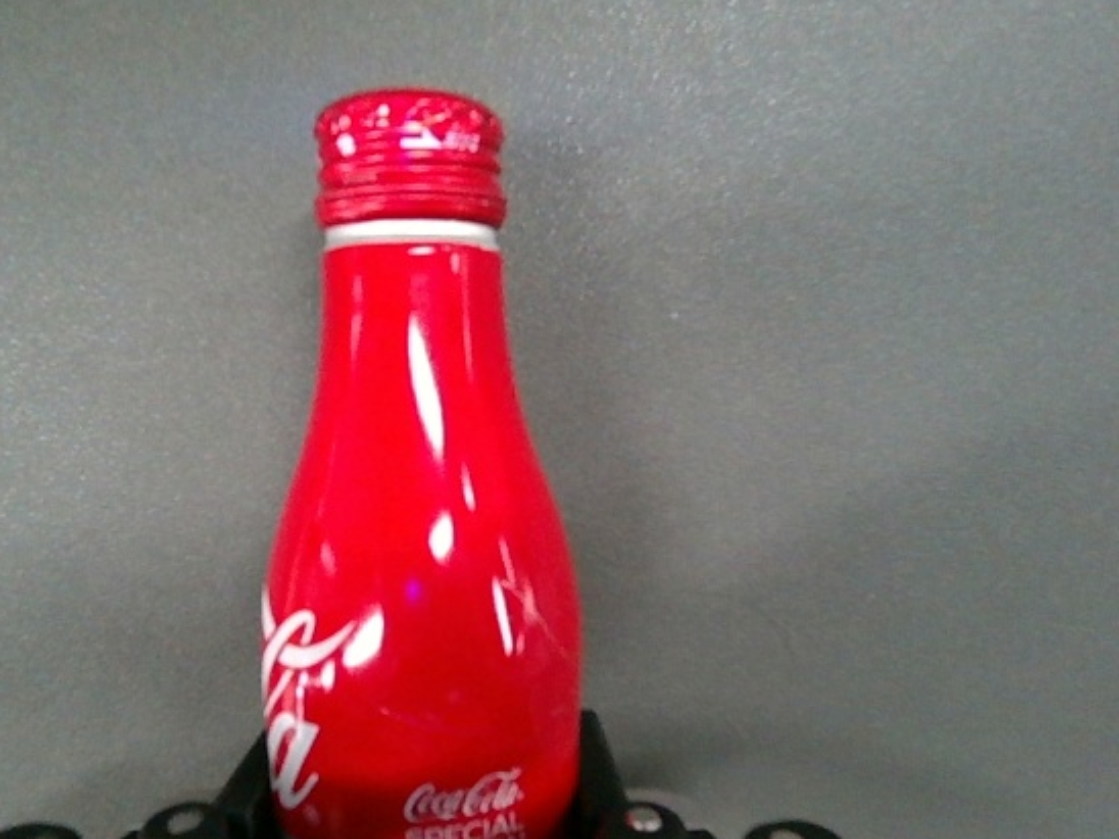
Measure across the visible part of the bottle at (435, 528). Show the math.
True size ≈ 4.1 cm
Opposite edges: (280, 528), (560, 528)
Size in the image = 560 - 280 = 280 px
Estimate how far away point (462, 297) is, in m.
0.106
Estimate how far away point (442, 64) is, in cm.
13.9
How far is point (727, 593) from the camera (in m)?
0.155
